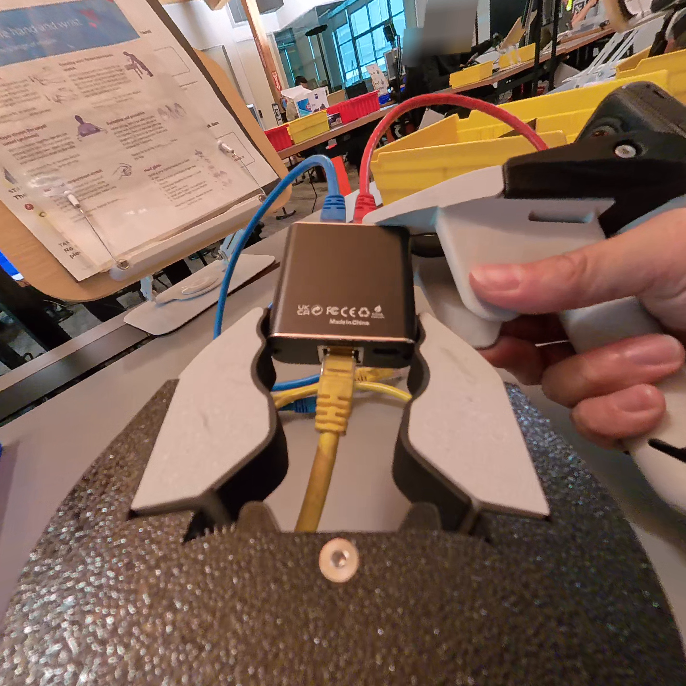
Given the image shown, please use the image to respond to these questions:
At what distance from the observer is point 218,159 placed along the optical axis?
41.9 cm

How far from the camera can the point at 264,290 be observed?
45.6 centimetres

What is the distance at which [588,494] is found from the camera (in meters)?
0.06

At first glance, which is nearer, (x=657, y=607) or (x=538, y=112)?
(x=657, y=607)

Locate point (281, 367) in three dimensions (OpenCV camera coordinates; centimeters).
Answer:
(-5.9, 2.3, 30.0)

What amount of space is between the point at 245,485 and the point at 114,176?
0.43m

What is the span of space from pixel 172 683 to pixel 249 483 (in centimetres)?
3.1

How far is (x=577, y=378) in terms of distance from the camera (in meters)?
0.12

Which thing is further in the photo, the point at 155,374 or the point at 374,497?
the point at 155,374

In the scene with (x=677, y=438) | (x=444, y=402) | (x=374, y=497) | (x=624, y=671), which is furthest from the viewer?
(x=374, y=497)

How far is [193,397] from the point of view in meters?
0.08

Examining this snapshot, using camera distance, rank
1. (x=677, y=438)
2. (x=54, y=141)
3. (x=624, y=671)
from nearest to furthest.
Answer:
(x=624, y=671)
(x=677, y=438)
(x=54, y=141)

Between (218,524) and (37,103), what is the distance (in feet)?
1.61

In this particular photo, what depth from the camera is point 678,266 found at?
97 millimetres

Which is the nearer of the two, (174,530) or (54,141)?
(174,530)

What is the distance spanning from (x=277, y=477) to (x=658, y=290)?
12.9 cm

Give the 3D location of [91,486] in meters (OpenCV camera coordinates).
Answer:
(-0.050, 0.028, 0.063)

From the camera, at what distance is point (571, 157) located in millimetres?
111

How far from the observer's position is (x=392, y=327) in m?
0.11

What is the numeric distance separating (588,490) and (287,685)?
6.1 cm

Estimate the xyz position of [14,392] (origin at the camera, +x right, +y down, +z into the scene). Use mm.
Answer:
(-432, 65, 417)

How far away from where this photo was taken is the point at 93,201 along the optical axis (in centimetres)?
34.4

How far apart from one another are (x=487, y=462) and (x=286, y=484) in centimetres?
16.4
